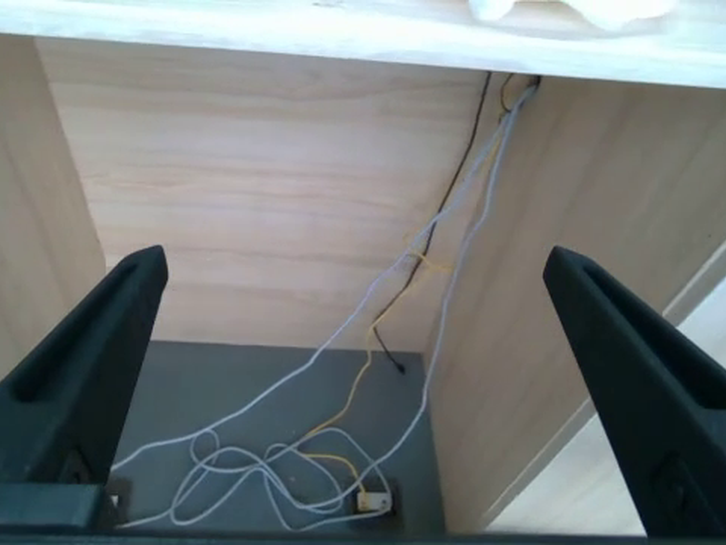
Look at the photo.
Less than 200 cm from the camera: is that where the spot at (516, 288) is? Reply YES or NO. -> YES
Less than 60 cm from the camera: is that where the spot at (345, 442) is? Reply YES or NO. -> NO
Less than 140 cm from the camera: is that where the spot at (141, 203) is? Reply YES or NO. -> YES
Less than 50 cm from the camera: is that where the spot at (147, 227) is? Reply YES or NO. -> NO
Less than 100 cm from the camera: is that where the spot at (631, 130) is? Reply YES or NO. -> YES
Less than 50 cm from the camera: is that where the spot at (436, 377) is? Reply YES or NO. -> NO
